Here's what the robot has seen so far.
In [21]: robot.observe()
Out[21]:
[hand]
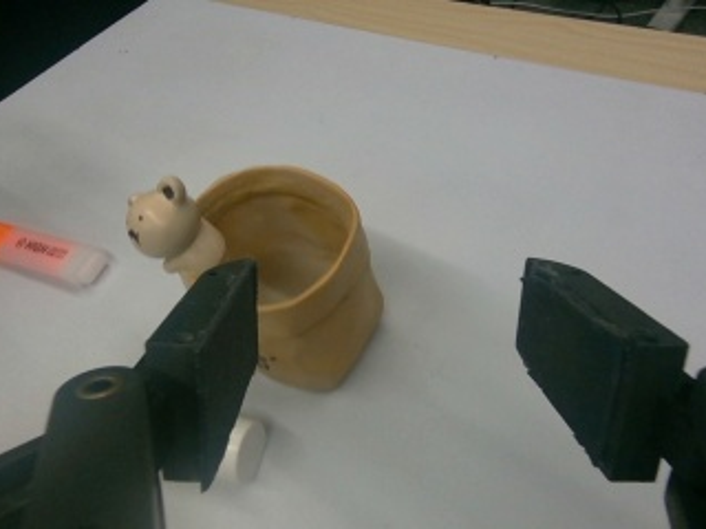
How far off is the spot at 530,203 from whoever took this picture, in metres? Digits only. 0.262
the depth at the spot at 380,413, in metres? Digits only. 0.211
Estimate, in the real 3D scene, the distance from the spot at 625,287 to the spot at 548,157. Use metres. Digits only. 0.093
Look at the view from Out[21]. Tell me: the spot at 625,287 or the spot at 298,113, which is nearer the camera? spot at 625,287
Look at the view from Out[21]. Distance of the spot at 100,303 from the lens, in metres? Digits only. 0.277
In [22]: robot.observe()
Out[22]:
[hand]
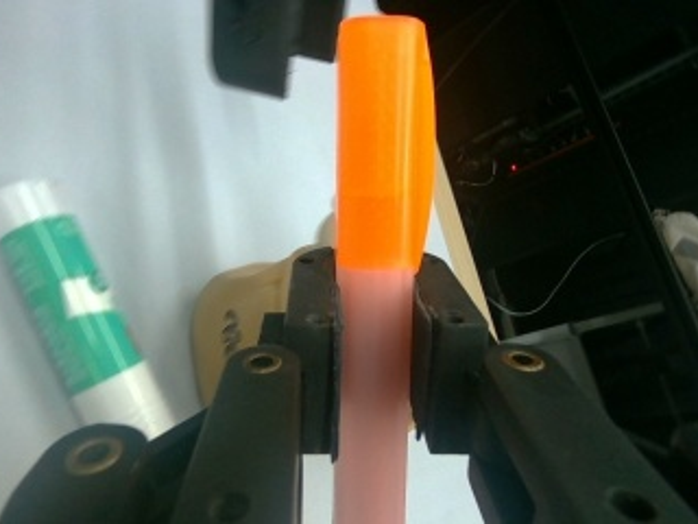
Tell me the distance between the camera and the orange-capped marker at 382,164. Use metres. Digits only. 0.080
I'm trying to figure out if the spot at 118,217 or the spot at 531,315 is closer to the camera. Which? spot at 118,217
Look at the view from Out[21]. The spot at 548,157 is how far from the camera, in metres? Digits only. 0.280
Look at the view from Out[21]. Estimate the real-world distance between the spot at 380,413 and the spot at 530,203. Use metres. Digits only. 0.140
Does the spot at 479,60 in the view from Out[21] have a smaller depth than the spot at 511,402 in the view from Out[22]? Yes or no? no
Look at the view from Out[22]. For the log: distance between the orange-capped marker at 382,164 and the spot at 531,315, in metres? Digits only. 1.798
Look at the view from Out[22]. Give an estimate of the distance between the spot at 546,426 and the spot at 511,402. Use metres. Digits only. 0.005
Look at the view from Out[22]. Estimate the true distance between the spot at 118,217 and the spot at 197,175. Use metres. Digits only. 0.052
